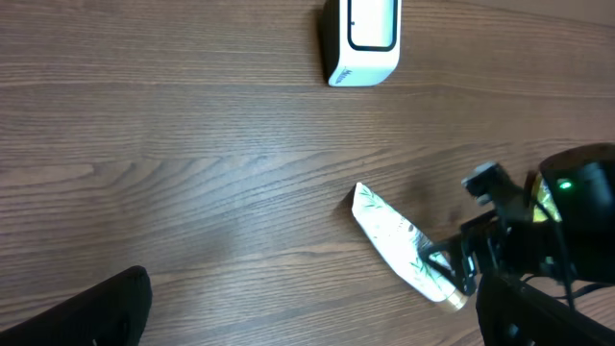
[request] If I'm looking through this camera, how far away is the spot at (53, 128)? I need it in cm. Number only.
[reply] 31.3
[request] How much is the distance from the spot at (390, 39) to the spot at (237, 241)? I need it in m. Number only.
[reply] 0.312
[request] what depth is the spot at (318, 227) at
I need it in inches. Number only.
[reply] 15.8
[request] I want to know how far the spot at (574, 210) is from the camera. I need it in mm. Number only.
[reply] 270
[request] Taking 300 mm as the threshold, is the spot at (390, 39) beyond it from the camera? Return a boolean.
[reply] true
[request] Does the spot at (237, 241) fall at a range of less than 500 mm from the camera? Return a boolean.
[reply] true
